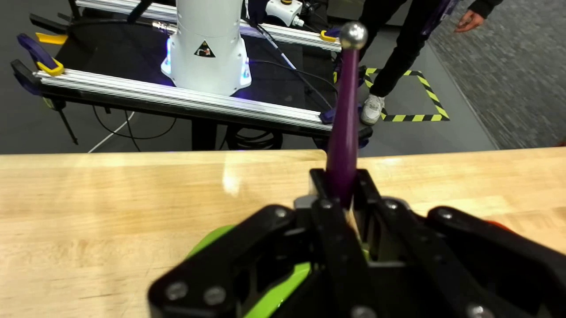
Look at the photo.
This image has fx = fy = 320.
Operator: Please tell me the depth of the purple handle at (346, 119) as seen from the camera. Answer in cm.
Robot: 15.2
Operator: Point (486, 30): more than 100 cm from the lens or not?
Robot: yes
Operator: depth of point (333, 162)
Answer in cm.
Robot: 15.6
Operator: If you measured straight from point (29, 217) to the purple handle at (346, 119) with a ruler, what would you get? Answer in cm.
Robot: 31.0
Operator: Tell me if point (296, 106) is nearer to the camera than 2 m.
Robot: yes
